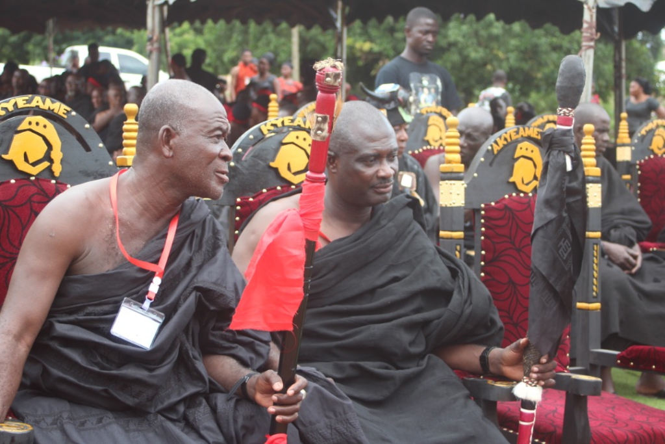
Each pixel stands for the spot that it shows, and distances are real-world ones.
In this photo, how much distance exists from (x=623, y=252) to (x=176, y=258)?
3911mm

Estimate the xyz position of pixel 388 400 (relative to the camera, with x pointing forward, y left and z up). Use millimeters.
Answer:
(2939, -200, -637)

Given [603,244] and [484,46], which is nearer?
[603,244]

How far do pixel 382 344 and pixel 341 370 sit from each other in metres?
0.17

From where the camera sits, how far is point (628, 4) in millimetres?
8961

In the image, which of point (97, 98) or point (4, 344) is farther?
point (97, 98)

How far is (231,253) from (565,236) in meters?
1.56

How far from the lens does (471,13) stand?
10.1 metres

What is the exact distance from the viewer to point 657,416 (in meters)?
3.31

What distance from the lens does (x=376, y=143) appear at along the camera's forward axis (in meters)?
3.07

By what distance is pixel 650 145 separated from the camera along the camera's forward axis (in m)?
6.02

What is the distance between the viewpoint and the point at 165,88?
2.35 m

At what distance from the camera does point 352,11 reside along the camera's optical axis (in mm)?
10070

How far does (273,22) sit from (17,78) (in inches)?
153

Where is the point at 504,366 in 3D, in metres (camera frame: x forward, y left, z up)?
(2.98, -0.62, -0.52)

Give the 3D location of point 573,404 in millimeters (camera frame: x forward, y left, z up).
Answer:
(2963, -868, -656)

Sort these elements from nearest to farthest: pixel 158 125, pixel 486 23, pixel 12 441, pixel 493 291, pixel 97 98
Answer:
pixel 12 441 < pixel 158 125 < pixel 493 291 < pixel 97 98 < pixel 486 23

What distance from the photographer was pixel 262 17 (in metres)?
11.6

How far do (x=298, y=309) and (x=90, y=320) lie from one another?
1.89 feet

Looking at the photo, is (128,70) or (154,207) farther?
(128,70)

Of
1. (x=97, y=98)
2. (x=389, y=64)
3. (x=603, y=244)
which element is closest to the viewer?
(x=603, y=244)

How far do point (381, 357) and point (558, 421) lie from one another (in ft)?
2.45

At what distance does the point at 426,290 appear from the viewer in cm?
307
